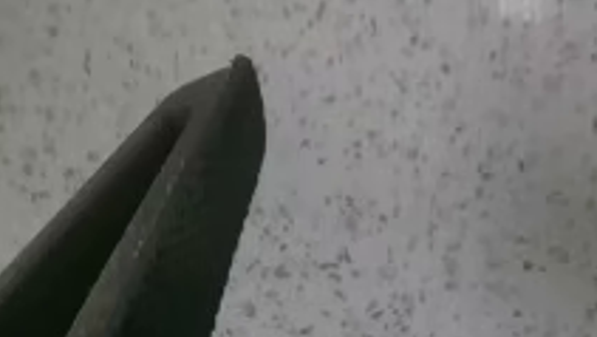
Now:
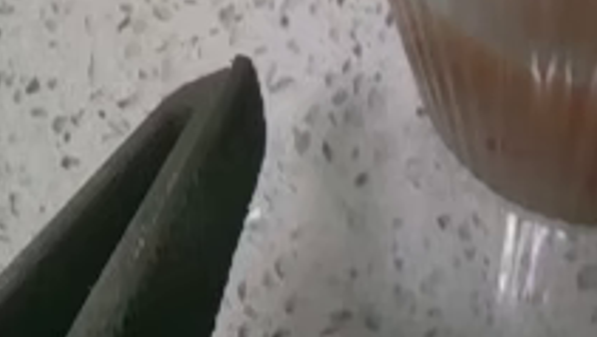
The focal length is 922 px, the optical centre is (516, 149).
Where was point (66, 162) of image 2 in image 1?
out of view
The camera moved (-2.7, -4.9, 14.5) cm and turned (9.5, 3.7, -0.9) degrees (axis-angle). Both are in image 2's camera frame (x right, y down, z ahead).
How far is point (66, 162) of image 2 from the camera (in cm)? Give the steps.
Match in image 1: out of view, so can't triangulate
Estimated depth ≈ 15.8 cm
